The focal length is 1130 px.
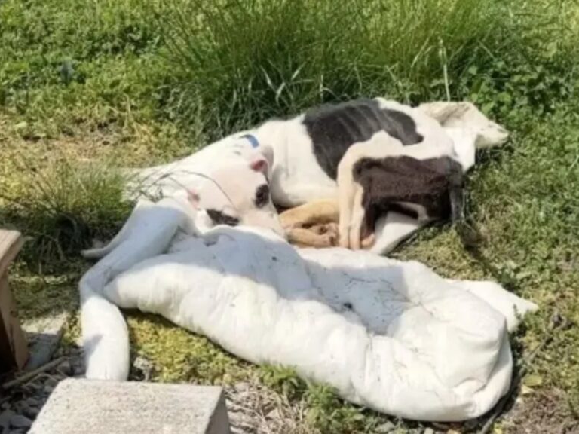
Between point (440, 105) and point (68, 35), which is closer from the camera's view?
point (440, 105)

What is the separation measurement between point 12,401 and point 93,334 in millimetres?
348

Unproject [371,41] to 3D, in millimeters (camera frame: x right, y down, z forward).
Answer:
(374, -801, 5147)

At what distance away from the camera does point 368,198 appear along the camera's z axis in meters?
4.54

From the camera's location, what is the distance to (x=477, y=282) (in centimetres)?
421

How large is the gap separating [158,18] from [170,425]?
3.29 meters

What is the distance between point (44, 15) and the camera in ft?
19.9

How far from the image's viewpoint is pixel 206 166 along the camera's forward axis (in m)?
4.58

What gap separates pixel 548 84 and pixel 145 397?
2840 mm

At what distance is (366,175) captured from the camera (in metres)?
4.61

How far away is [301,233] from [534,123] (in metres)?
1.26

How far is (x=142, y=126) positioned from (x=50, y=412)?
97.8 inches

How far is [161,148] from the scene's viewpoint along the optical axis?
516 cm

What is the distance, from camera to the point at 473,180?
4683mm

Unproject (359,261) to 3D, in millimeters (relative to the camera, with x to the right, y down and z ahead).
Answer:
(265, 166, 4230)

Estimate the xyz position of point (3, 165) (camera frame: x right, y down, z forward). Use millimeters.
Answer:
(-1277, -231, 5054)

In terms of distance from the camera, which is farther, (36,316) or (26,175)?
(26,175)

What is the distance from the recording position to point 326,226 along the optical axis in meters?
4.58

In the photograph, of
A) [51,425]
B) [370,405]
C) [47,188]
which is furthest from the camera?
[47,188]

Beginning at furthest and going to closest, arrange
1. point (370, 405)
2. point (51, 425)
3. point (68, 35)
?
point (68, 35) > point (370, 405) > point (51, 425)

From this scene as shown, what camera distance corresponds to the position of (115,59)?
18.9 ft

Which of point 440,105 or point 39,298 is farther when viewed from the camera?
point 440,105

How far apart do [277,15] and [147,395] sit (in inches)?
98.6
